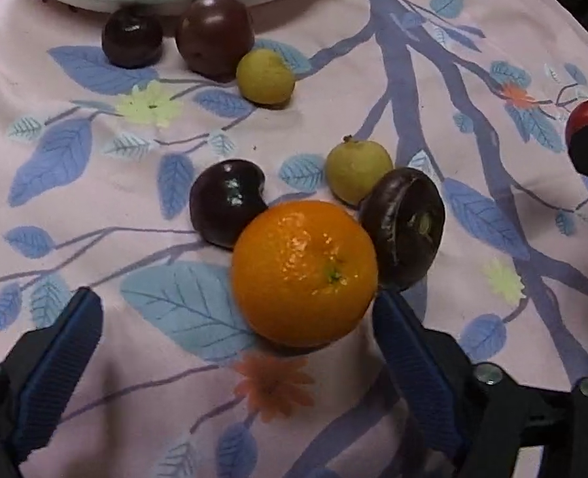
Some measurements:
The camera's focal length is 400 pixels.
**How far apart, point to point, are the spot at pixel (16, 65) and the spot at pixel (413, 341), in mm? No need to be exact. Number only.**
231

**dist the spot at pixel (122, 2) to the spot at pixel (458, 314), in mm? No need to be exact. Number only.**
216

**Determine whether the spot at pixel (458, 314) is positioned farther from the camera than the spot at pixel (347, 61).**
no

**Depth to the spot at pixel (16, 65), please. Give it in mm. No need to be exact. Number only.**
169

